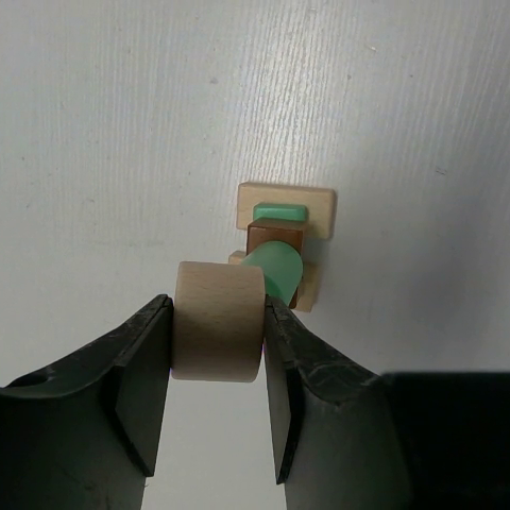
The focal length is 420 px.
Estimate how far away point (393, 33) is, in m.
0.235
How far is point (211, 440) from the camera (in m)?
0.338
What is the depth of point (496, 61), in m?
0.225
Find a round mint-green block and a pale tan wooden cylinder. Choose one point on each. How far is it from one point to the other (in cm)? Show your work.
Round mint-green block: pixel (273, 211), depth ≈ 25.1 cm
Pale tan wooden cylinder: pixel (218, 319), depth ≈ 13.1 cm
Offset across the image ≈ 5.5 cm
Depth offset = 25.1 − 13.1 = 12.0 cm
Distance = √(offset across the image² + depth offset²) = √(5.5² + 12.0²) = 13.2 cm
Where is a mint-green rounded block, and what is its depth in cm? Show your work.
Pixel: (279, 262)
Edges: (257, 248), (296, 287)
Size in pixels = √((296 − 257)² + (287 − 248)²) = 55 px
Actual size ≈ 2.8 cm
Distance = focal length × actual size ÷ size in pixels = 420 × 2.8 ÷ 55 = 21.4 cm
